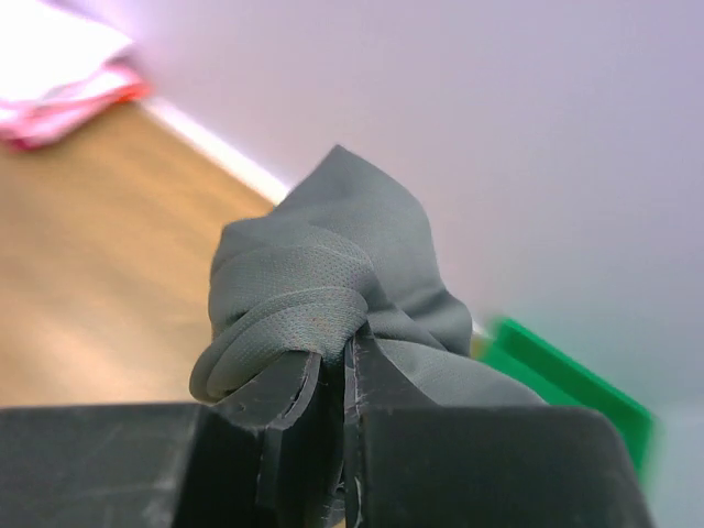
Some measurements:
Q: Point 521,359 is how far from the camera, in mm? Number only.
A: 626
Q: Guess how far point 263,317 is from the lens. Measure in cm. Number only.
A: 12.0
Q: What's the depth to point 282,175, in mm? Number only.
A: 661
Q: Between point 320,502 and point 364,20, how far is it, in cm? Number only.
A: 42.2
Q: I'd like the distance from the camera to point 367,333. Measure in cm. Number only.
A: 12.3
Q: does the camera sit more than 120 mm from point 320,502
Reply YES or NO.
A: NO
